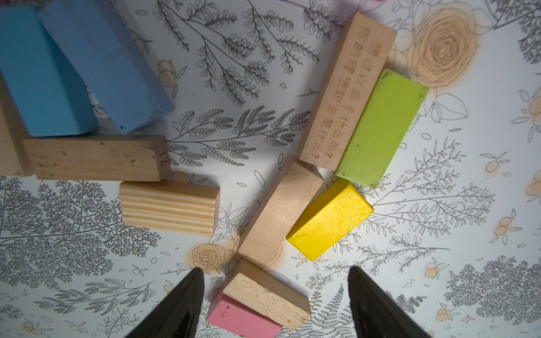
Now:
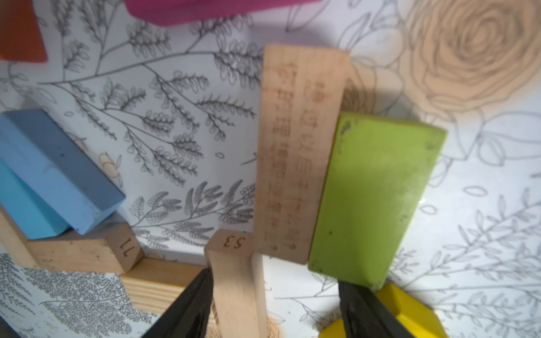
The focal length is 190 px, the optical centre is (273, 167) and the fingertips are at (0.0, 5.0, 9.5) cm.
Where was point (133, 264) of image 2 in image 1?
[164, 176]
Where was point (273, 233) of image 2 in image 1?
[320, 144]
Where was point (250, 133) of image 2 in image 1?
[311, 74]
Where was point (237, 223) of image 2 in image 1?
[278, 146]
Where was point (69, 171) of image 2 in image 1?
[136, 65]
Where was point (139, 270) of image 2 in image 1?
[169, 182]
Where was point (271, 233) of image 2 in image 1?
[318, 144]
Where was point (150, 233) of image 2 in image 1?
[186, 149]
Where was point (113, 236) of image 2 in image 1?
[156, 142]
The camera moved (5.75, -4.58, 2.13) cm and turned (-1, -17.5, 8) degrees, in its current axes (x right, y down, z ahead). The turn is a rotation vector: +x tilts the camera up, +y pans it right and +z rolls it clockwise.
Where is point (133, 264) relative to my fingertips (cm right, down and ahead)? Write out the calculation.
In image 1: (164, 176)
Lens distortion: small
Corrected for the turn = (164, 176) rotated by (1, 17.5, -8) degrees = (233, 181)
Disparity in x = 233 - 133 = 100 px
Pixels from centre = 233 - 273 = -40 px
Depth = (focal length * move right - pixels from centre * move ahead) / disparity = (190 * 5.75 - (-40) * 2.13) / 100 = (1092.5 - (-85.2)) / 100 = 1177.7 / 100 = 11.8 cm
Right of the camera ≈ -8.7 cm
Down from the camera ≈ 5.7 cm
From the fingertips = (right, down, depth) - fingertips = (-8.7, 5.7, 11.8) - (0.0, 5.0, 9.5) = (-8.7, 0.7, 2.3) cm
If I closed now, would that point be between the fingertips? no
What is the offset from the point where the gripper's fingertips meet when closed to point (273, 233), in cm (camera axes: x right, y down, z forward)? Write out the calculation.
In image 1: (320, 144)
Lens distortion: small
Corrected for the turn = (320, 144) rotated by (1, 17.5, -8) degrees = (384, 126)
Disparity in x = 384 - 273 = 111 px
Pixels from centre = 384 - 273 = 111 px
Depth = (focal length * move right - pixels from centre * move ahead) / disparity = (190 * 5.75 - 111 * 2.13) / 111 = (1092.5 - 236.43) / 111 = 856.07 / 111 = 7.7 cm
Right of the camera ≈ 0.0 cm
Down from the camera ≈ 2.5 cm
From the fingertips = (right, down, depth) - fingertips = (0.0, 2.5, 7.7) - (0.0, 5.0, 9.5) = (0.0, -2.5, -1.8) cm
If I closed now, would that point be between the fingertips? no
